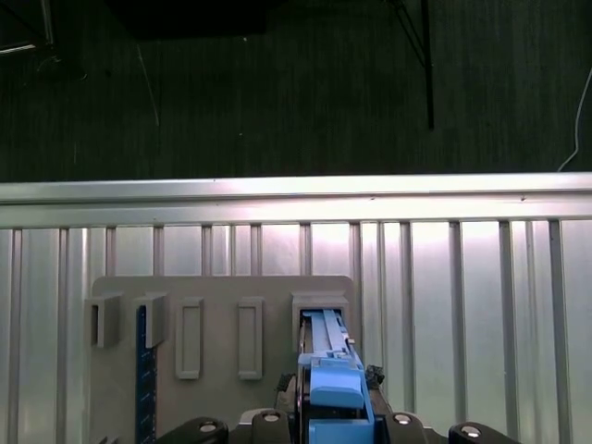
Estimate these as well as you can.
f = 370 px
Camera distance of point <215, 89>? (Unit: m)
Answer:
Roughly 1.112m from the viewpoint.
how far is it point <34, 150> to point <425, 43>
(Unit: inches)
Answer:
They're about 47.3in apart.
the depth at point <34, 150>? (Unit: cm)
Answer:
112.8cm, roughly.
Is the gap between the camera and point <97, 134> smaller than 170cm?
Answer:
yes
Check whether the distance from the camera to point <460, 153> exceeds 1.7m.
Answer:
no
